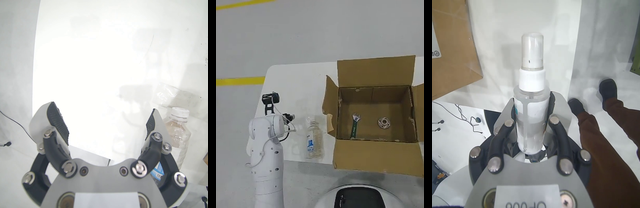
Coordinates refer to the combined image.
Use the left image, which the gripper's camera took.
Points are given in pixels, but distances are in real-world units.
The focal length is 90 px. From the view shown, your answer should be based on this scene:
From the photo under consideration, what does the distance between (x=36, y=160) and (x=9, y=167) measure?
2.292m

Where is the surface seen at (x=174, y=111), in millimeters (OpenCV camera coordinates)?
(135, 13, 172)

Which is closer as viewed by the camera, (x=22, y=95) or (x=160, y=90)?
(x=160, y=90)

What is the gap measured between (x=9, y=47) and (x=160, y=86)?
5.045 feet

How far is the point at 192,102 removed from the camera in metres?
0.194

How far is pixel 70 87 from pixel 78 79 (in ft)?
0.109

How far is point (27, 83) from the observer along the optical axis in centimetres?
100.1

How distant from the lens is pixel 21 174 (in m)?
1.393

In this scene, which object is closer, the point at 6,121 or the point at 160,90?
the point at 160,90

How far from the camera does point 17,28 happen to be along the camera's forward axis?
3.001 feet

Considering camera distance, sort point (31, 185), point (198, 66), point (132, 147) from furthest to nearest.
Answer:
point (132, 147) > point (198, 66) > point (31, 185)

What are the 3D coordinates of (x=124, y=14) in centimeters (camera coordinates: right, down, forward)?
(4.2, -18.5, 18.4)

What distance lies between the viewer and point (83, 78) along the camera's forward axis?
9.15 inches

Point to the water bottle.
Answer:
[176, 125]

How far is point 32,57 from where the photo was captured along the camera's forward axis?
0.934 metres

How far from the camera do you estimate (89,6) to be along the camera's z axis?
7.58 inches

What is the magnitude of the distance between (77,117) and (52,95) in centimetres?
9.2

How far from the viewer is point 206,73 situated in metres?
0.177
